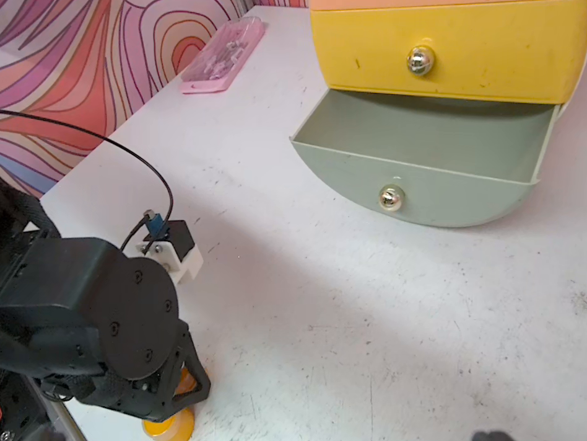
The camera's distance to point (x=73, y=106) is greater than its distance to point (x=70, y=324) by 21.7 in.
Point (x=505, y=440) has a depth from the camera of 3.7 in.
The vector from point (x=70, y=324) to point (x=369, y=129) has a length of 14.4 in.
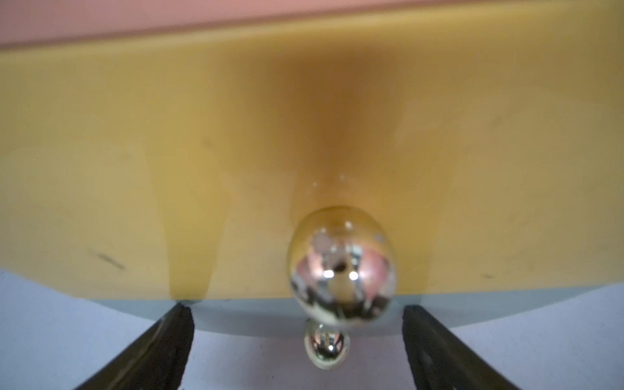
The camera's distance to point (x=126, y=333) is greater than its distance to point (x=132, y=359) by 4.2 in.
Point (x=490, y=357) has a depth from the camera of 5.8 in.
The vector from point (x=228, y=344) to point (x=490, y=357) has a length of 7.1 in.
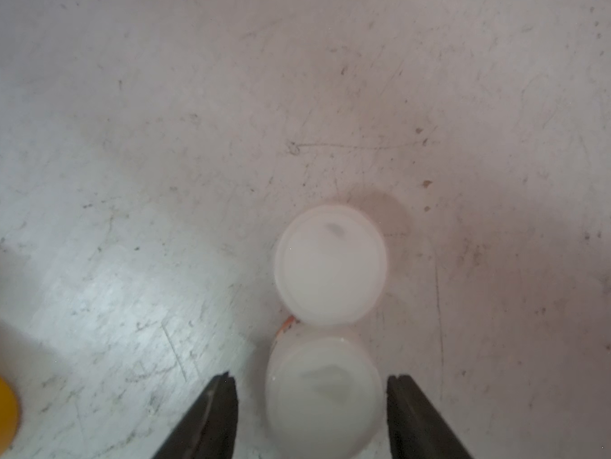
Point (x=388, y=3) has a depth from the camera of 4.9 in.
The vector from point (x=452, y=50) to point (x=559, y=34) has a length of 2.1 in.
